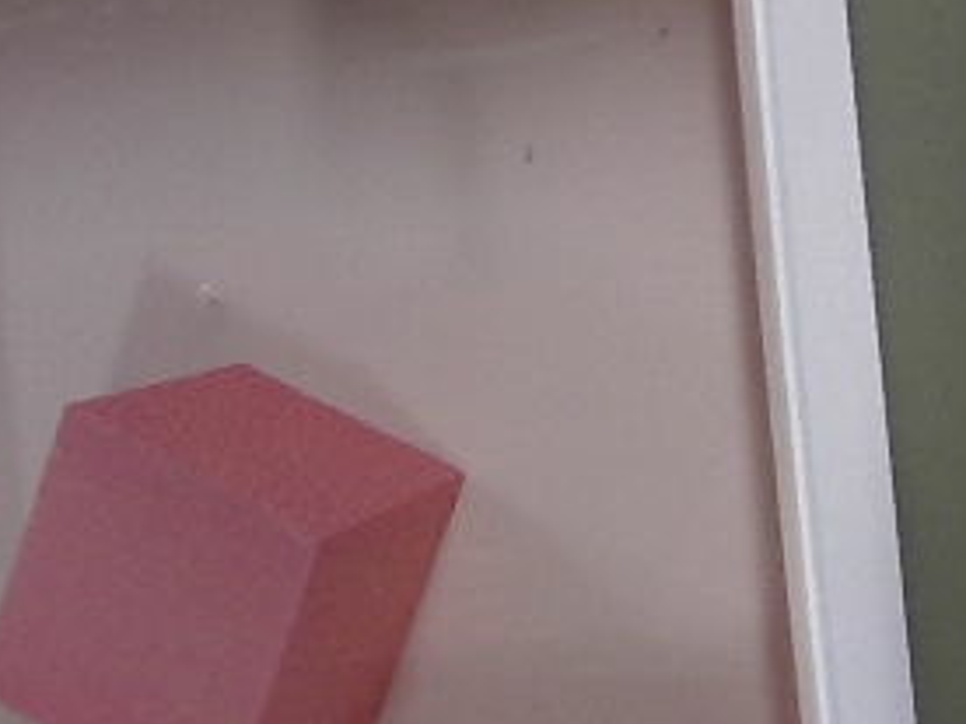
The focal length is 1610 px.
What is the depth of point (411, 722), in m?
0.36
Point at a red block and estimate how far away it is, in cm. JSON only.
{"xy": [215, 589], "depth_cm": 30.5}
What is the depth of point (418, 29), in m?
0.36
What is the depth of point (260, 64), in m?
0.37
